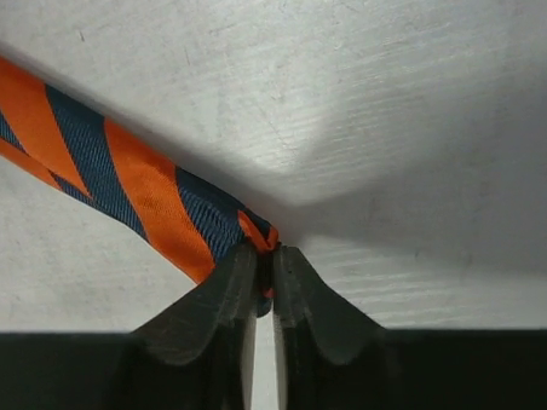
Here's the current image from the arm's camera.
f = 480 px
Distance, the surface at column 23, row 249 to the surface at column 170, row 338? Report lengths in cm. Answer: 18.0
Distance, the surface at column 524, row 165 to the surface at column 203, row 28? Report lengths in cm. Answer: 9.8
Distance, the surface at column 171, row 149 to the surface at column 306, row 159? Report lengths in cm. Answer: 4.9
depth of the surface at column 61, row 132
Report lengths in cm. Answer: 16.9
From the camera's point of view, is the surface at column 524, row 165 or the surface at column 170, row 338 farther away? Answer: surface at column 524, row 165
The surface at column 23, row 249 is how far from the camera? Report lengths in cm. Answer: 22.4
